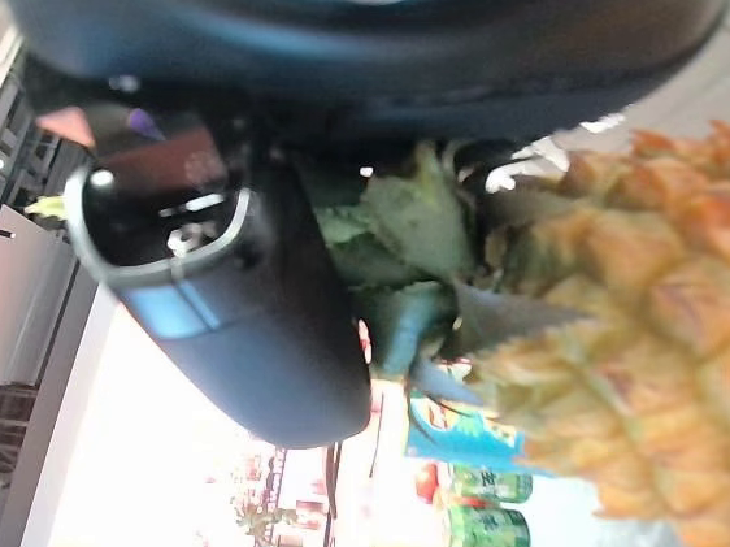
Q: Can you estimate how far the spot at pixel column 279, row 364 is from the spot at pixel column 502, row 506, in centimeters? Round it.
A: 52 centimeters
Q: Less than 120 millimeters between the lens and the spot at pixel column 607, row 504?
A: Yes
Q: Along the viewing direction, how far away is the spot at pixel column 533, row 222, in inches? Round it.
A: 3 inches
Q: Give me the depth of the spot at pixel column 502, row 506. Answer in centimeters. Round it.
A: 48 centimeters
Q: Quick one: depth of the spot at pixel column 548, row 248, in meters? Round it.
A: 0.07 meters
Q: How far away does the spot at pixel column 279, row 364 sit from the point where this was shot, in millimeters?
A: 71 millimeters
